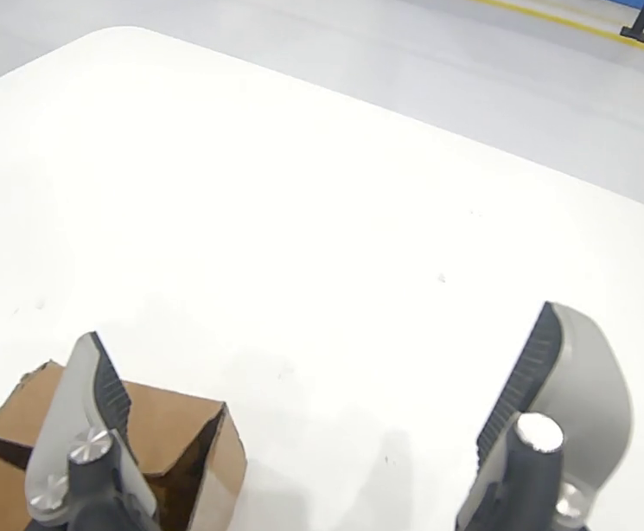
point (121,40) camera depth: 0.518 m
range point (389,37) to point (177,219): 2.179 m
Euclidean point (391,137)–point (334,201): 0.114 m
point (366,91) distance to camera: 1.834 m
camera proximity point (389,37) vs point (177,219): point (177,219)
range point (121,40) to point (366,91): 1.463 m
